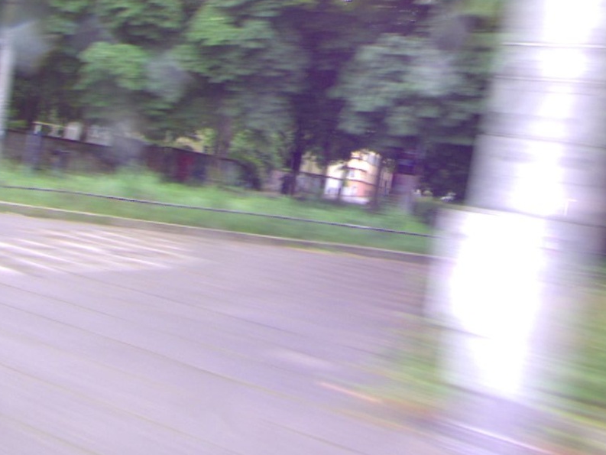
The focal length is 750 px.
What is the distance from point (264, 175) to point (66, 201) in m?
40.3

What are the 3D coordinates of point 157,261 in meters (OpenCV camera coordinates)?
(-1.83, 0.40, 9.85)

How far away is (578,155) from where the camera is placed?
3779mm

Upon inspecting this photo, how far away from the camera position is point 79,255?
31.0 ft

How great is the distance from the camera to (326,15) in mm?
23577

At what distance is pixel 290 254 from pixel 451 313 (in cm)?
677

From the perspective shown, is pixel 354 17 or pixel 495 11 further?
pixel 354 17

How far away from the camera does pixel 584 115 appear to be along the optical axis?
3752 millimetres

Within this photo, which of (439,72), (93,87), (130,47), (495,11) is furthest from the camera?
(130,47)

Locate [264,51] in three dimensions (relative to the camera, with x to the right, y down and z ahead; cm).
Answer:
(-111, -498, 2217)

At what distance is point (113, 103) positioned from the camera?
2268 centimetres

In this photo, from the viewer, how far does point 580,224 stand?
413cm

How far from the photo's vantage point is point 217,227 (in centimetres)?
1372

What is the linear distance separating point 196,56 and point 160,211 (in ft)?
31.8

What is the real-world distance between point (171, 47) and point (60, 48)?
11.9ft

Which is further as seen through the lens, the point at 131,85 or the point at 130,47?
the point at 130,47

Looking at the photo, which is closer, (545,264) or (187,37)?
(545,264)

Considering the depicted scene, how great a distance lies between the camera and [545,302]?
12.5 feet

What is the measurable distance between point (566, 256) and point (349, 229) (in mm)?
10498

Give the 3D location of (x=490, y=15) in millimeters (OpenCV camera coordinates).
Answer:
(1766, -1917, 6866)

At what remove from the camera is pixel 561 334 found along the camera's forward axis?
589cm

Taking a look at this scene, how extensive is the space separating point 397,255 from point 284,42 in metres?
11.3

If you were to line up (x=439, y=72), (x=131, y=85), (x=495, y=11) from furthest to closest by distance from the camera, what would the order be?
(x=131, y=85) > (x=439, y=72) > (x=495, y=11)
